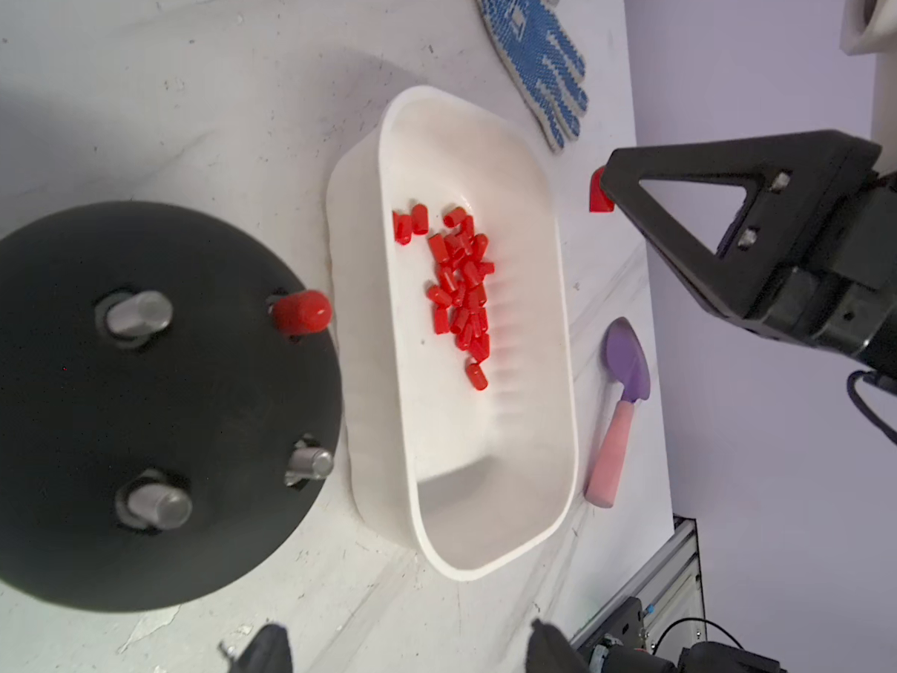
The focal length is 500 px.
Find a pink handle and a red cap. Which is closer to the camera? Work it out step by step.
Pink handle: pixel (604, 476), depth ≈ 48.1 cm
Red cap: pixel (303, 312), depth ≈ 13.2 cm
Compare the depths: 13.2 < 48.1
Closer: red cap
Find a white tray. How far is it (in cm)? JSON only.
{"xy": [461, 458], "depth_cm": 36.1}
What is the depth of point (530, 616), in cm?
41.0
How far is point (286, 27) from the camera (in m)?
0.28
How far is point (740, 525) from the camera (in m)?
0.66
